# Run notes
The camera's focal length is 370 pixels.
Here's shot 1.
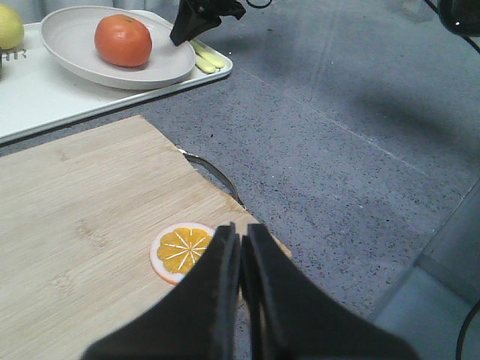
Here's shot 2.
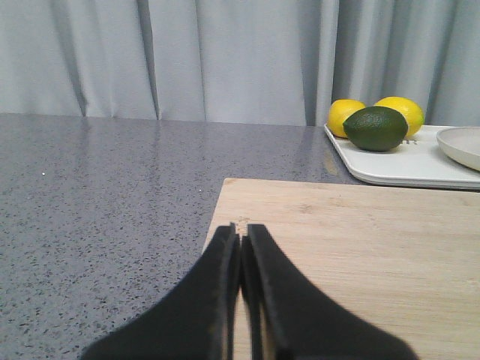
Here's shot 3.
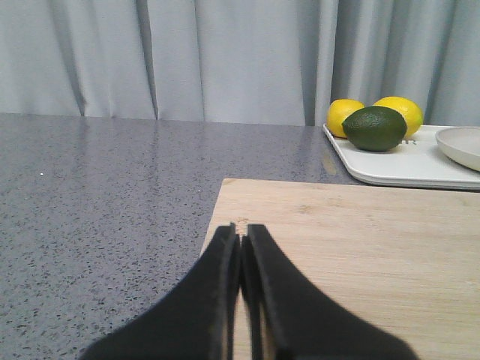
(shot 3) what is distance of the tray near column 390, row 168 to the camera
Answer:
Looks like 0.481 m.
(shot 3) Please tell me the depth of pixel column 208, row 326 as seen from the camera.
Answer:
Close to 0.064 m.
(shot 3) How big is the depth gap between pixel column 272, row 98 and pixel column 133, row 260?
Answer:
Pixel column 272, row 98 sits 0.410 m further back.
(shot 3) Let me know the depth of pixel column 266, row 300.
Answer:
Somewhere near 0.075 m.
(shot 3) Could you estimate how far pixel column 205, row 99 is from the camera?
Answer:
It's roughly 0.697 m from the lens.
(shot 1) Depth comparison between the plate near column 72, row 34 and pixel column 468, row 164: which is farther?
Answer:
That's the plate near column 72, row 34.
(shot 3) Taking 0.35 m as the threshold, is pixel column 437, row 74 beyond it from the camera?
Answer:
Yes.
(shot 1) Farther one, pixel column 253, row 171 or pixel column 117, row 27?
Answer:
Pixel column 117, row 27 is further away.
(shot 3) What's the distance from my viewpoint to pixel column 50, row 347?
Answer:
0.200 m, roughly.
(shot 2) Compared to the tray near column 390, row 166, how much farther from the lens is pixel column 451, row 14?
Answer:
About 0.187 m further away.
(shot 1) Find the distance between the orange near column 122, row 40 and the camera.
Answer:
Looks like 0.473 m.
